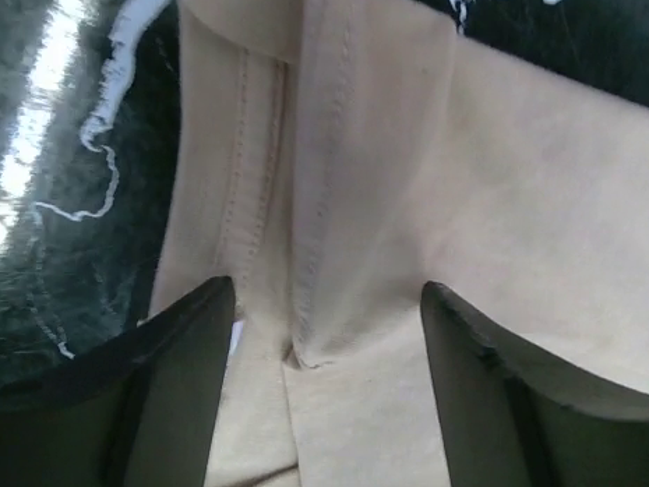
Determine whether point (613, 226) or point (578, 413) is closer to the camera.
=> point (578, 413)
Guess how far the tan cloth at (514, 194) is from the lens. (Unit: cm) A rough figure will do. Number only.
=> 15
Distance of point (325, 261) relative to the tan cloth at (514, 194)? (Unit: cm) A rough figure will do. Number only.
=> 6
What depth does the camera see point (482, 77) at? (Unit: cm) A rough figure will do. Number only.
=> 14
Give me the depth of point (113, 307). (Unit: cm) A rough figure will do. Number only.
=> 15
